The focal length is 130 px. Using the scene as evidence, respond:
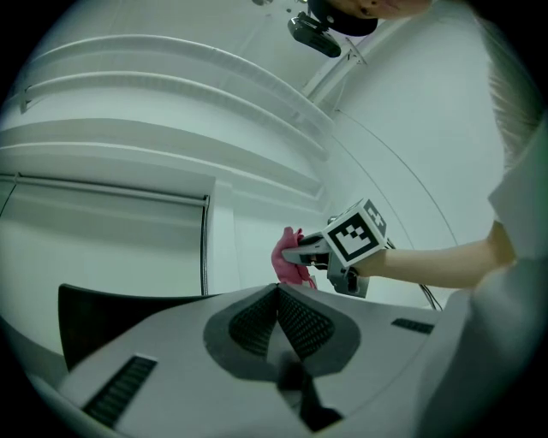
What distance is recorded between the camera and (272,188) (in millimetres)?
931

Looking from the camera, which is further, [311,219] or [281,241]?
[311,219]

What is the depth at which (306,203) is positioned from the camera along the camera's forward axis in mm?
1113

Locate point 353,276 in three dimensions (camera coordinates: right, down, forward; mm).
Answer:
(135, 98, 189)

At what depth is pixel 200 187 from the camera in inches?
26.71

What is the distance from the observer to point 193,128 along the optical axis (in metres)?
0.596

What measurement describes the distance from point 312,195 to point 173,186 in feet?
3.812

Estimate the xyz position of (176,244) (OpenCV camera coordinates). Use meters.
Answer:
(-0.488, 0.125, 0.557)

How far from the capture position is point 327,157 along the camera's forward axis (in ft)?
3.110

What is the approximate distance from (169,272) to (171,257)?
0.075 metres

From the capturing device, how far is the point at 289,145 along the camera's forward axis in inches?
51.55

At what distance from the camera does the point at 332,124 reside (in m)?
0.696

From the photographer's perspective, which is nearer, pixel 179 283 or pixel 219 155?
pixel 179 283

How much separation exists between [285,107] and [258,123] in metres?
1.203

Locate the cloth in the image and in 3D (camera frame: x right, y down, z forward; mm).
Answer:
(279, 262), at (13, 96, 281)

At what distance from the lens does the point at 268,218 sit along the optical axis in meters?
0.751

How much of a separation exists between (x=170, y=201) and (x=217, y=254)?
48.9 cm

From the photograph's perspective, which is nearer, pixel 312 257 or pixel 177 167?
pixel 312 257
